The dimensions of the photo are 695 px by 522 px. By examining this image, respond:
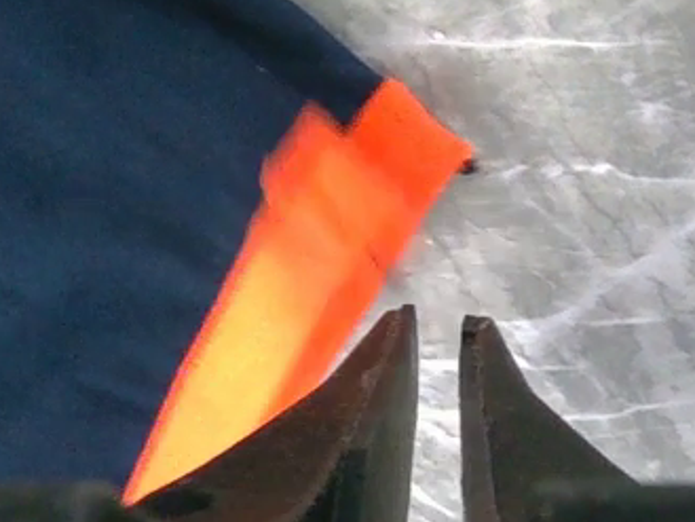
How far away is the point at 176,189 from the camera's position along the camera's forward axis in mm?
172

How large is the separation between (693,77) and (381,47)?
0.187 ft

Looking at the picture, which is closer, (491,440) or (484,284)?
(491,440)

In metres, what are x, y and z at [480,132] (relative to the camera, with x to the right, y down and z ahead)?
(0.025, -0.024, 0.168)

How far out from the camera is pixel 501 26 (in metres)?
0.16

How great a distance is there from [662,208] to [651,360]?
36mm

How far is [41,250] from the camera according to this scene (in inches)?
6.99

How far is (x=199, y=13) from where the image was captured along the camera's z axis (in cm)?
15.9

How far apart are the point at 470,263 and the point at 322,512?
0.12m

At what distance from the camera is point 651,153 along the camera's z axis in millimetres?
167

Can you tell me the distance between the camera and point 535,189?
0.17 m

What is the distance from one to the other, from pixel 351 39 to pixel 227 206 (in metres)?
0.04

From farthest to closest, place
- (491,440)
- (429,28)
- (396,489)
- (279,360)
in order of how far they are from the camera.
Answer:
(279,360), (429,28), (396,489), (491,440)

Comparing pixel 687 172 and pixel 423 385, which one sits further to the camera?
pixel 423 385

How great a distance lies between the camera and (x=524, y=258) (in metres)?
0.18

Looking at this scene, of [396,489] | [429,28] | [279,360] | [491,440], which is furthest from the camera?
[279,360]

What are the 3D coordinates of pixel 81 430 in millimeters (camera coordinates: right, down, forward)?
(-53, 34, 195)

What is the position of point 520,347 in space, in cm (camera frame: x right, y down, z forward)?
(3.7, 1.8, 19.1)

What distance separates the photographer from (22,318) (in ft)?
0.60

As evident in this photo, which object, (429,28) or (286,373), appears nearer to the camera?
(429,28)

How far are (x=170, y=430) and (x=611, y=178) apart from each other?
10.2 cm

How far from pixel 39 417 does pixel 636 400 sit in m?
0.12

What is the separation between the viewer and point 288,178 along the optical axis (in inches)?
6.70
